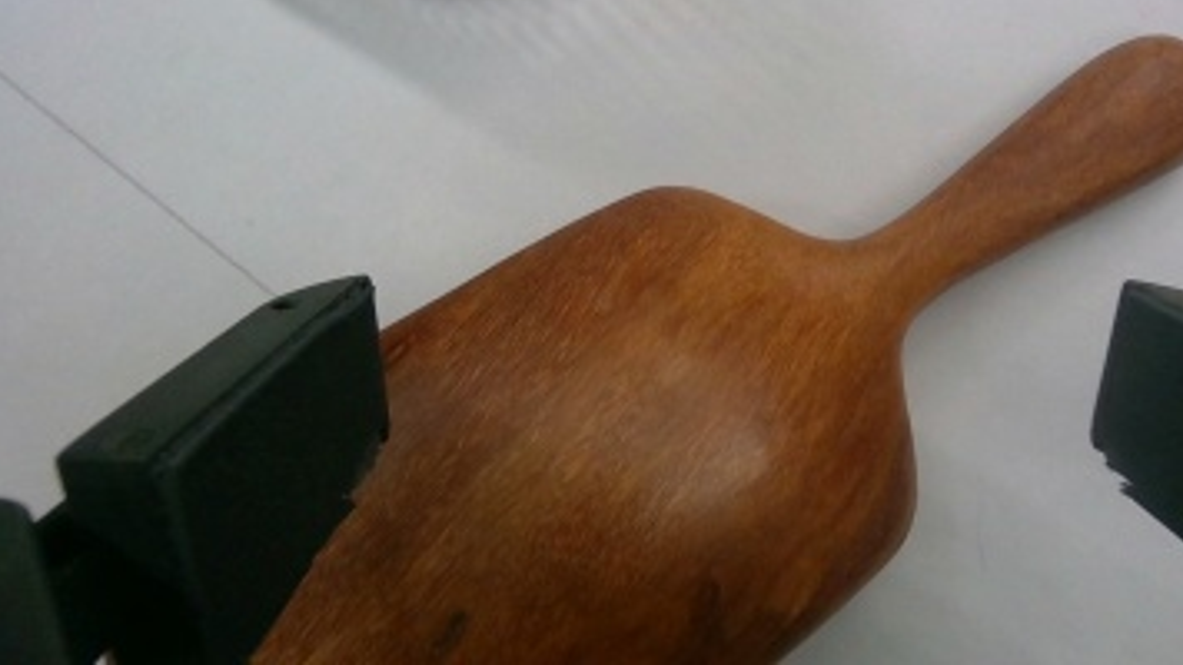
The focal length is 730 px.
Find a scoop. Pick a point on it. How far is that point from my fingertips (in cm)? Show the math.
Where the fingertips would meet: pixel (727, 307), depth: about 11.2 cm
Scoop: pixel (682, 417), depth: about 11.8 cm
Forward = object depth - fingertip depth = 11.8 - 11.2 = 0.6 cm
Right of the fingertips: about -0.7 cm
Down from the fingertips: about 1.8 cm
Straight-line distance = sqrt(forward^2 + right^2 + down^2) = sqrt(0.6^2 + (-0.7)^2 + 1.8^2) = 2.0 cm
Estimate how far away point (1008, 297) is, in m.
0.164
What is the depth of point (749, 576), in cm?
11.4
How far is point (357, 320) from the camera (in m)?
0.083
